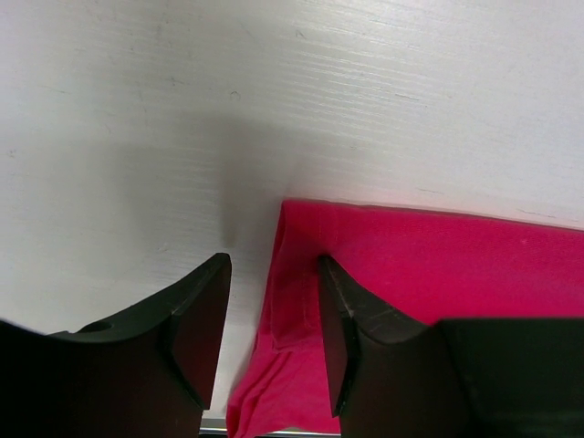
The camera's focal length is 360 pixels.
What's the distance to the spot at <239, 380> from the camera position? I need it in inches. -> 9.1
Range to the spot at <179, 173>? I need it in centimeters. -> 12.9
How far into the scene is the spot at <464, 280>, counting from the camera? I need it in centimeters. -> 17.1
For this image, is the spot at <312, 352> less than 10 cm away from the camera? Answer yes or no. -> no
